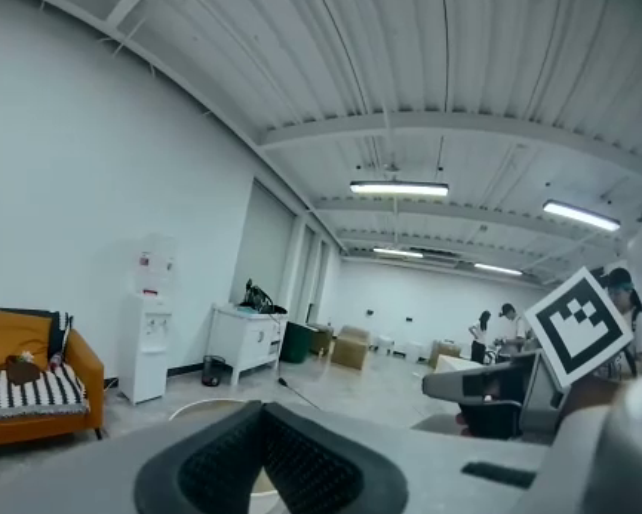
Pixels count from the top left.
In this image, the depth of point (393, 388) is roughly 314 centimeters.
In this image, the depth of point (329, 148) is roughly 290 centimeters.
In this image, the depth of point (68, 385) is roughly 54 centimeters.
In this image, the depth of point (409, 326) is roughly 589 centimeters.
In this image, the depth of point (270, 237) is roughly 369 centimeters.
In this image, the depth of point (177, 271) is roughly 180 centimeters.
